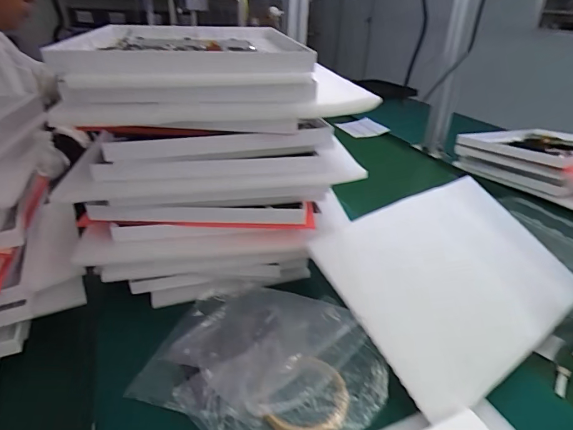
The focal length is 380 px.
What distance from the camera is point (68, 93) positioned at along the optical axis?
356mm

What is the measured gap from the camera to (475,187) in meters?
0.544

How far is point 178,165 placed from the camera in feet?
1.359

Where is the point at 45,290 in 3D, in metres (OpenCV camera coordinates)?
(-0.290, 0.091, 0.463)

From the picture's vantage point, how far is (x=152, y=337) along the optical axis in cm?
49.1

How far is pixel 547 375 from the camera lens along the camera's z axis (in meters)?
0.431

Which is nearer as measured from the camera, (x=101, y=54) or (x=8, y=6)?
(x=101, y=54)

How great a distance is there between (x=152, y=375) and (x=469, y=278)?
0.397 metres

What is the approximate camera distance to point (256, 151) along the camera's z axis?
1.425 ft

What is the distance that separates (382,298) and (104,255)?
35.1 cm

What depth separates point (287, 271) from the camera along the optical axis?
1.866 ft

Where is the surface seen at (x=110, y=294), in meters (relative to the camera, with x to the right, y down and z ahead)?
(-0.231, 0.104, 0.506)

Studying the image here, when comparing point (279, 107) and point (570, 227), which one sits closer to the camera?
point (279, 107)

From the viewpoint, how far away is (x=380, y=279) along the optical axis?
0.512 m

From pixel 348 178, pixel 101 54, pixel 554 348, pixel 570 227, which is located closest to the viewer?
pixel 101 54

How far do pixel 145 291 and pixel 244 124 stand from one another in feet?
0.882

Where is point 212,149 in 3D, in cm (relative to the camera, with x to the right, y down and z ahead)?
(-8.0, -7.2, 41.8)

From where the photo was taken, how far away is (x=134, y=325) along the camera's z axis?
494 millimetres

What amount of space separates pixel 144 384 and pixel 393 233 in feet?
1.098

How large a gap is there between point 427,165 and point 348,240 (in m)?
0.638

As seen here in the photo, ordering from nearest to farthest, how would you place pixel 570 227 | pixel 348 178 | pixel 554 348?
pixel 348 178, pixel 554 348, pixel 570 227

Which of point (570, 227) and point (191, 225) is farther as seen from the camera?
point (570, 227)

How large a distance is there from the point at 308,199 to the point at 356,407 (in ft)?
0.741
